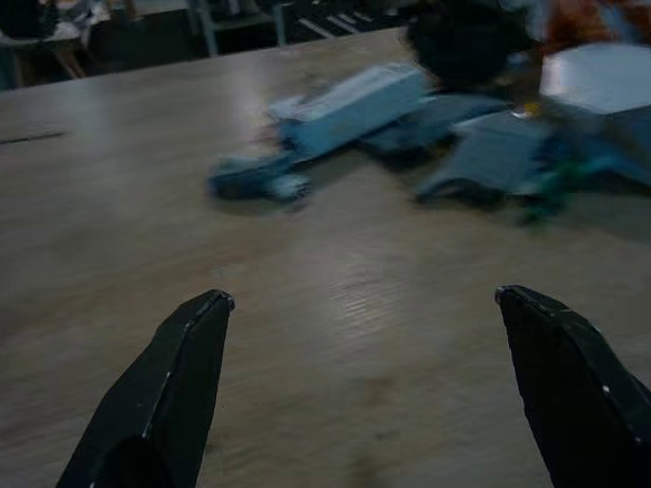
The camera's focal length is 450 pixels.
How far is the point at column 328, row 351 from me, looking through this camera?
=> 0.206 m
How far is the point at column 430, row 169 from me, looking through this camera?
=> 0.325 m
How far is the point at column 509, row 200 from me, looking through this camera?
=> 0.287 m
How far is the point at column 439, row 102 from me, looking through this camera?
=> 0.397 m
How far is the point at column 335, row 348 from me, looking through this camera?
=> 0.206 m
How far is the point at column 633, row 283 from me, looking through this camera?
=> 0.224 m
